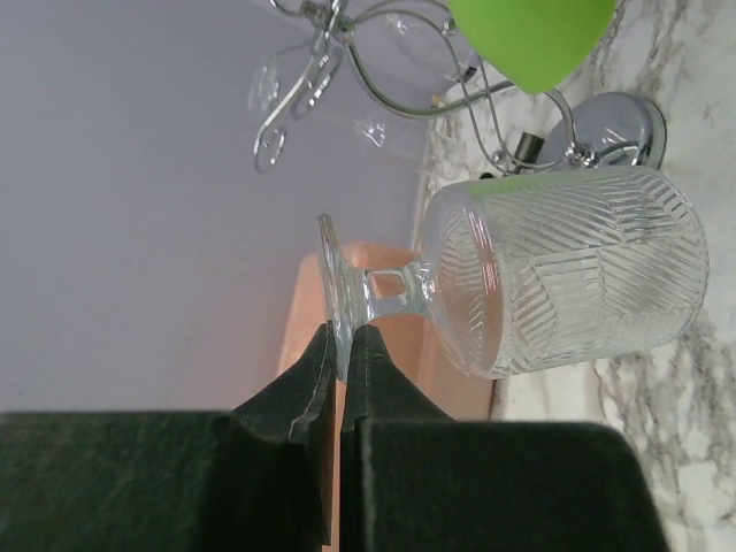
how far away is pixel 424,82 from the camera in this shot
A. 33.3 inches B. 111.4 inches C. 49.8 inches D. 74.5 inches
A. 33.3 inches
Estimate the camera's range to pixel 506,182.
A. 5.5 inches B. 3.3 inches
A. 5.5 inches
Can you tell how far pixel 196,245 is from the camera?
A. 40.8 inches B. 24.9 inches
B. 24.9 inches
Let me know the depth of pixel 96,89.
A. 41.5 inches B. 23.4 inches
B. 23.4 inches
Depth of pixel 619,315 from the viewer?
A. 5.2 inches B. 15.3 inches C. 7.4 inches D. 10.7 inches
A. 5.2 inches
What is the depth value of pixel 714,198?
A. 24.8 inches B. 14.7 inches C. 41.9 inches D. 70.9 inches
B. 14.7 inches
